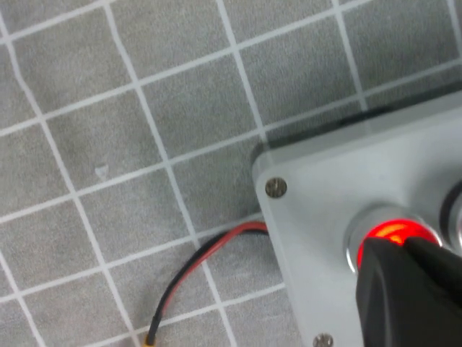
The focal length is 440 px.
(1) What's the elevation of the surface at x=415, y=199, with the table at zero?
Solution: 6.5 cm
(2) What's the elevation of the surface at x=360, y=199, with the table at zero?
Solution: 6.6 cm
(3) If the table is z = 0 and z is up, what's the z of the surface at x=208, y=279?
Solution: 0.0 cm
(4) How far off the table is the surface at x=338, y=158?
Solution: 6.5 cm
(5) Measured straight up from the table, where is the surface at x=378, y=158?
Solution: 6.5 cm
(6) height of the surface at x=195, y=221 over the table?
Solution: 0.0 cm
